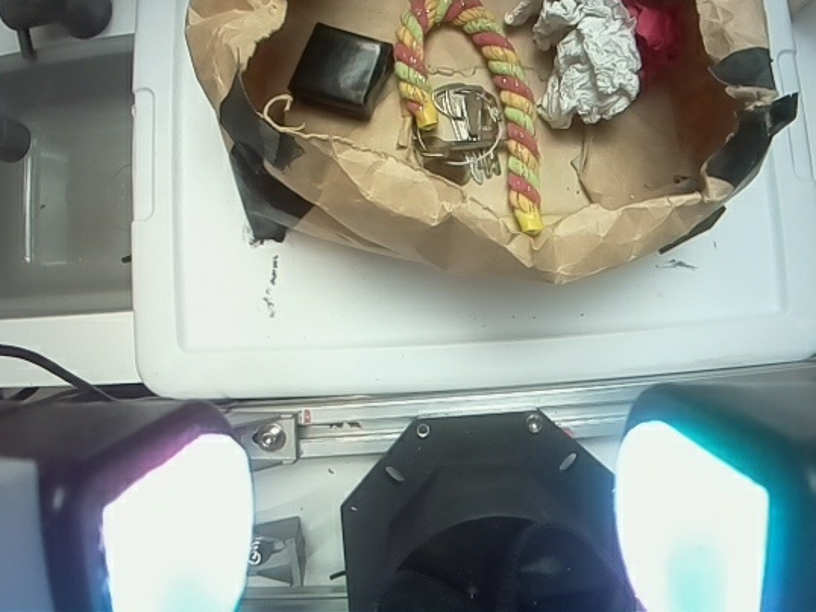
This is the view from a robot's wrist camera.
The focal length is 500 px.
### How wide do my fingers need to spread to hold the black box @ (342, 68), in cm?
~4.9 centimetres

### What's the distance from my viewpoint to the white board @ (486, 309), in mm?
~287 millimetres

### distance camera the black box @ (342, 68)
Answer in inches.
~10.9 inches

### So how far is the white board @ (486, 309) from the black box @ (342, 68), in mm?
~158 millimetres

